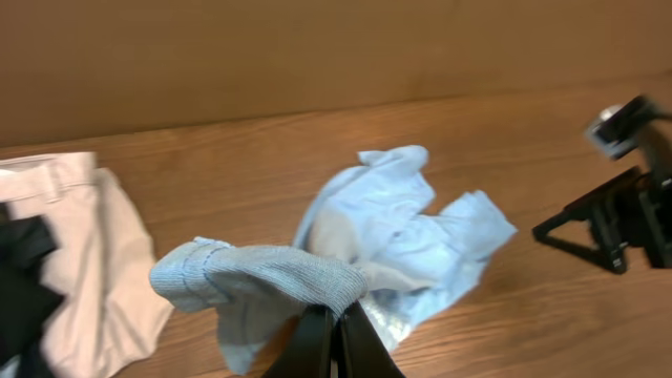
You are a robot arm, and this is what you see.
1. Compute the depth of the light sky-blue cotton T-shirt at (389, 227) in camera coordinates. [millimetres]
about 506 millimetres
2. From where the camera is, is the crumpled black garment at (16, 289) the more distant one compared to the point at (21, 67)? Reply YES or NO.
NO
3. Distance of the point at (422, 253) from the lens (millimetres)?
about 492 millimetres
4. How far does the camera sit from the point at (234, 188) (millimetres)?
about 527 millimetres
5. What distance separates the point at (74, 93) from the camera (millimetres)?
about 465 millimetres
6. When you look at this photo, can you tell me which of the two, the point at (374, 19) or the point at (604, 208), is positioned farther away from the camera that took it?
the point at (374, 19)
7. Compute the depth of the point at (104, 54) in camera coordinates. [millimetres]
about 423 millimetres
